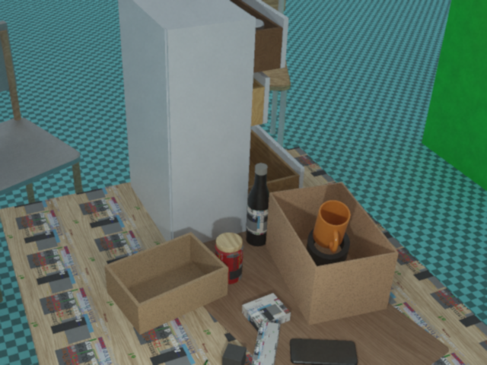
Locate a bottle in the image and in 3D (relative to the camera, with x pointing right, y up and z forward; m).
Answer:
[258, 208], at (0.038, -0.067, 1.679)

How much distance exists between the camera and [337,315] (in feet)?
5.002

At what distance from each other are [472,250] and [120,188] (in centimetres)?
155.2

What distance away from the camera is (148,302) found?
143.5 cm

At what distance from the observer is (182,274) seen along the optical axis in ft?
5.376

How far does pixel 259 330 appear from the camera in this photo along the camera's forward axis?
143.3 centimetres

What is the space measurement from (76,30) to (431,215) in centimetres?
296.2

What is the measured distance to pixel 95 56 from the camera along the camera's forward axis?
4312 mm

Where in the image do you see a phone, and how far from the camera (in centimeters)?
[323,352], 143.2 centimeters

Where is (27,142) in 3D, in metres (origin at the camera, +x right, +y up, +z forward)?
(-0.797, 0.148, 2.439)

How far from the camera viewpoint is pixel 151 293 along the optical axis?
1577 mm

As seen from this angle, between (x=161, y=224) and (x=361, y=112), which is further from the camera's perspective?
(x=361, y=112)

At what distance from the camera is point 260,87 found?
1.613 m

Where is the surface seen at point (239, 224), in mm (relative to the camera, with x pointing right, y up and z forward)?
(-11, -114, 1778)

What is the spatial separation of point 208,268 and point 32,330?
16.83 inches

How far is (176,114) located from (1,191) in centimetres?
95.3

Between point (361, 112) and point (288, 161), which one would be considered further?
point (361, 112)

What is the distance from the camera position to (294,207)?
5.589 ft

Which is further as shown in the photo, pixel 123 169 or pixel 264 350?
pixel 123 169
